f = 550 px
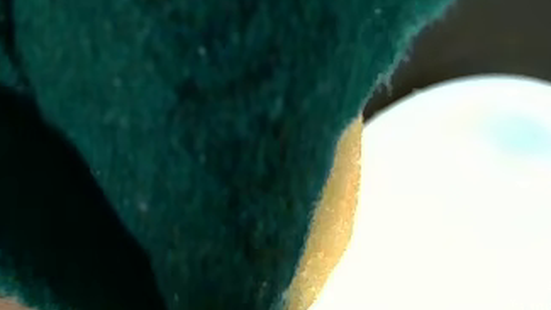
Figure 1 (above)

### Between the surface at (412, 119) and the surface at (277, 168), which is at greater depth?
the surface at (412, 119)

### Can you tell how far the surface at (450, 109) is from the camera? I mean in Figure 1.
about 265 millimetres

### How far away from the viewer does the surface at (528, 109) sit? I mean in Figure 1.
about 274 millimetres

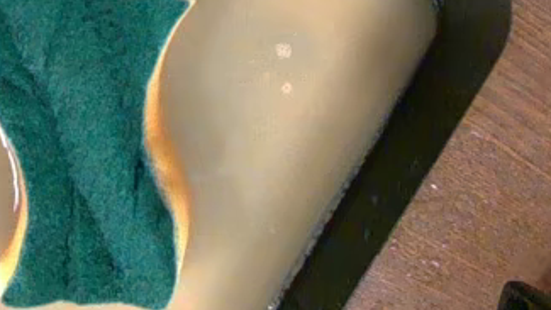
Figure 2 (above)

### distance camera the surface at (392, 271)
about 255 millimetres

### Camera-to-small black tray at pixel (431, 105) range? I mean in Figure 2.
about 218 millimetres

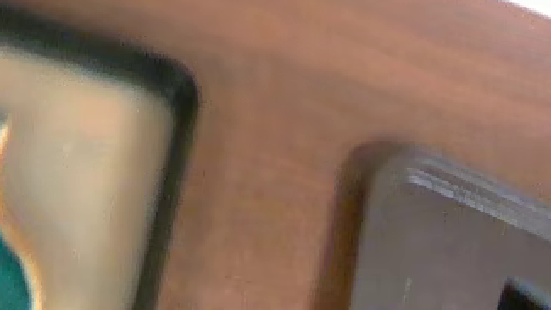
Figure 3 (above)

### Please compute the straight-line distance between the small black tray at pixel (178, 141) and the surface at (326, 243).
about 116 millimetres

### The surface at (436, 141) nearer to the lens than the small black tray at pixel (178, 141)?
nope

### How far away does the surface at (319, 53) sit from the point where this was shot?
about 417 millimetres

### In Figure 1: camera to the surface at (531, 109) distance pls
about 275 millimetres

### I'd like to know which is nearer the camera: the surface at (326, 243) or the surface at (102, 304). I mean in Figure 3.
the surface at (102, 304)

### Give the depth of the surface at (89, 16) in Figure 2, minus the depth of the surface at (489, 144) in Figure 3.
-279 millimetres

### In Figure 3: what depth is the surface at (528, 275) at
about 418 millimetres

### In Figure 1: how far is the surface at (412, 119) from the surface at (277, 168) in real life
about 201 millimetres

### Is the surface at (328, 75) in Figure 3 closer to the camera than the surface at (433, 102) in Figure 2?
nope

